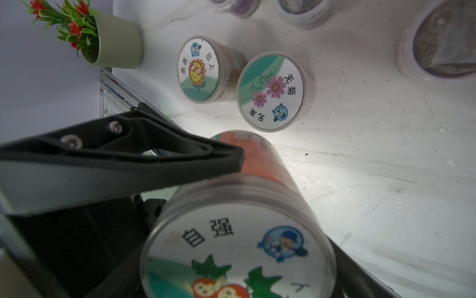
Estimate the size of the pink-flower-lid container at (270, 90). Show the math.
Physical size ≈ 8.4 cm
Edges: (246, 65), (299, 118)
Size in the image = √((299 − 246)² + (118 − 65)²) = 75 px
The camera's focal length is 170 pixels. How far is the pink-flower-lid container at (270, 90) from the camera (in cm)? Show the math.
Depth = focal length × physical size ÷ size in the image = 170 × 8.4 ÷ 75 = 19.0 cm
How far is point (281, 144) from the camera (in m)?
0.29
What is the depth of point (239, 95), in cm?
20.9
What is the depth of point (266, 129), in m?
0.20
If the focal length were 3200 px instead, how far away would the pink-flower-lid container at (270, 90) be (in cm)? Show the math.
Depth = focal length × physical size ÷ size in the image = 3200 × 8.4 ÷ 75 = 358.4 cm
